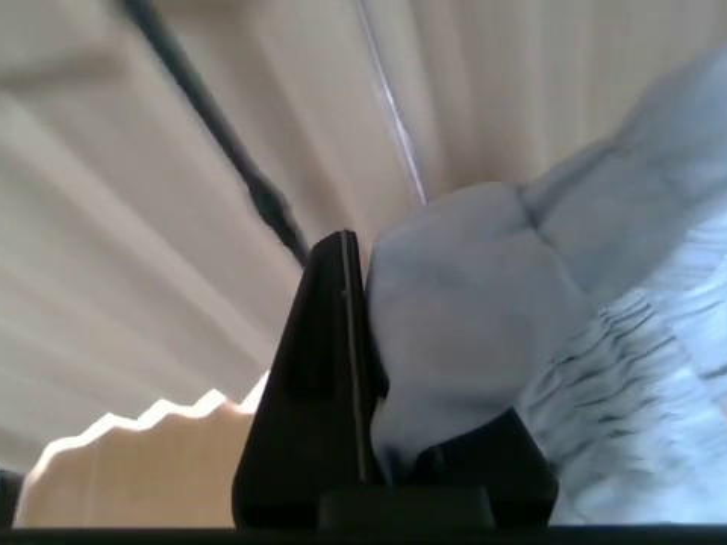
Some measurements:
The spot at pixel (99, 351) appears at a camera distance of 105.0 cm.
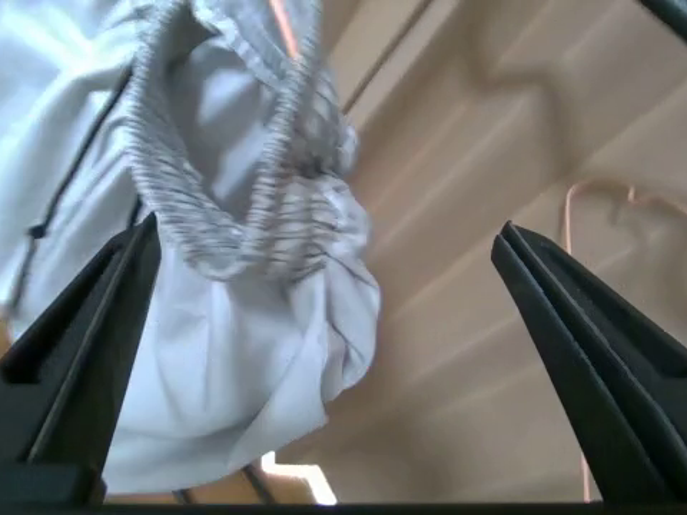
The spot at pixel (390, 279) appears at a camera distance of 80.2 cm.
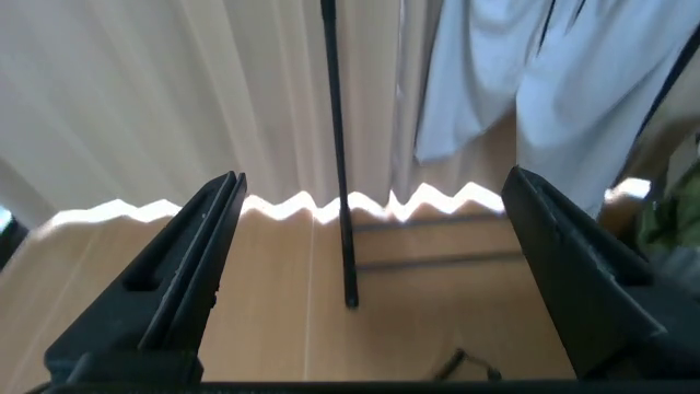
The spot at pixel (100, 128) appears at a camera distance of 106.9 cm.
